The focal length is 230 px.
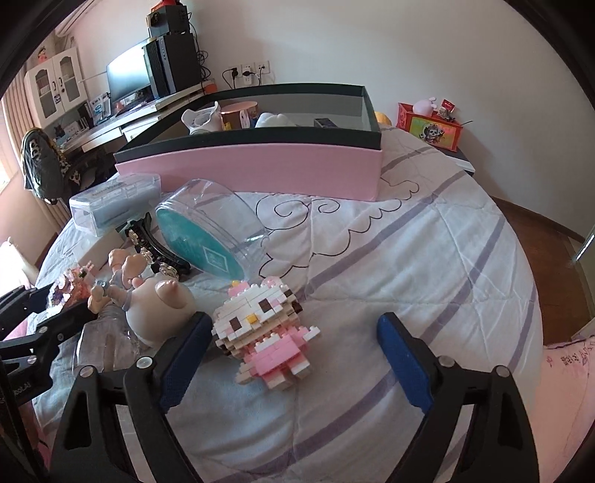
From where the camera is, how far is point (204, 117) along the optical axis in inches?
9.80

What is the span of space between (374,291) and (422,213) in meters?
0.085

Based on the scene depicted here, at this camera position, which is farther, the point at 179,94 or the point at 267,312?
the point at 179,94

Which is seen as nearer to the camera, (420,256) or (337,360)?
(337,360)

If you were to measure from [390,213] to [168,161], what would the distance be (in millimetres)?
200

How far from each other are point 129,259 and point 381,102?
1361 mm

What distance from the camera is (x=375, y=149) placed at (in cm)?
14.1

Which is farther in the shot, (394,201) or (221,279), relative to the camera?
(394,201)

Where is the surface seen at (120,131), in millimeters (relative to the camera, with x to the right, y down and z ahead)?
(-916, -654, 821)

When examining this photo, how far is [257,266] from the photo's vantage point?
0.456ft

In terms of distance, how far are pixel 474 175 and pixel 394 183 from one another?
1549 millimetres

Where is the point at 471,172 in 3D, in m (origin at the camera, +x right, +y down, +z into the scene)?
(0.860, -0.396, 0.805)

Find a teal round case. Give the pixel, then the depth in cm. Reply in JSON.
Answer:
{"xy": [208, 238], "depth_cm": 10.9}

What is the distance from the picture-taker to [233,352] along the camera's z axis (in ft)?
0.296

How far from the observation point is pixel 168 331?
94 millimetres

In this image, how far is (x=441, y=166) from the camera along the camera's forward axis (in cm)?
20.4

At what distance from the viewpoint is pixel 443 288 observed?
0.116 meters

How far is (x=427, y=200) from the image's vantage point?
0.554 ft
